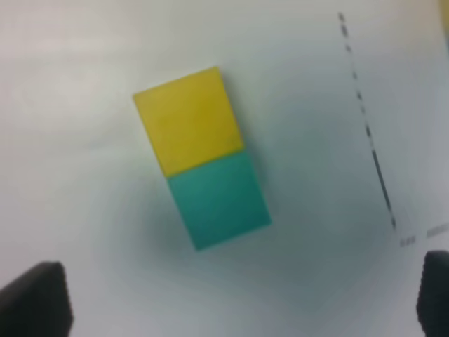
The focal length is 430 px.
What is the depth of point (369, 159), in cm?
27.1
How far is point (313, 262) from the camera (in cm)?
27.6
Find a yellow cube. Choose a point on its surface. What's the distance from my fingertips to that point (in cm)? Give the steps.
Where the fingertips would meet: pixel (234, 275), depth ≈ 12.0 cm
Yellow cube: pixel (186, 112), depth ≈ 21.8 cm
Forward = object depth - fingertip depth = 21.8 - 12.0 = 9.8 cm
Right of the fingertips ≈ -2.3 cm
Down from the fingertips ≈ -5.9 cm
Distance = sqrt(forward^2 + right^2 + down^2) = sqrt(9.8^2 + (-2.3)^2 + (-5.9)^2) = 11.7 cm
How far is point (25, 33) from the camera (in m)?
0.230
